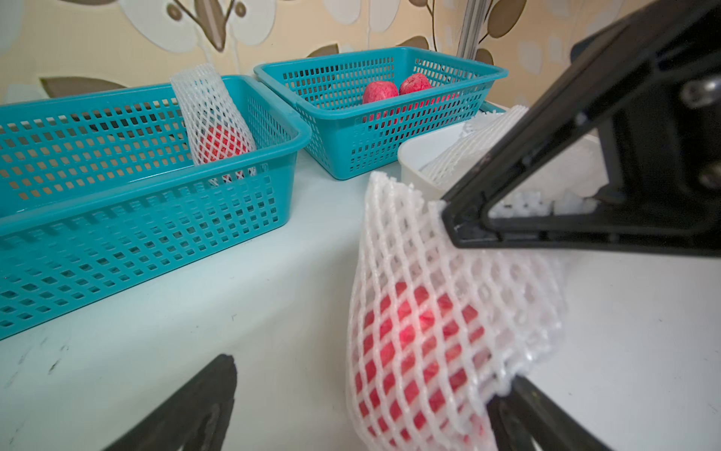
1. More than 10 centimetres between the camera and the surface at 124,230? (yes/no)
yes
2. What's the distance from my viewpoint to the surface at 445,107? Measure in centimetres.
about 36.8 centimetres
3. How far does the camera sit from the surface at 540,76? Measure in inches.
about 22.6 inches
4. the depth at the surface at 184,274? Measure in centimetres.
about 24.8 centimetres
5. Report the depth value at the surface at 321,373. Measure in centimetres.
about 18.6 centimetres
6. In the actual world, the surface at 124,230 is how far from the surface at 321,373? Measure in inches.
about 7.1 inches
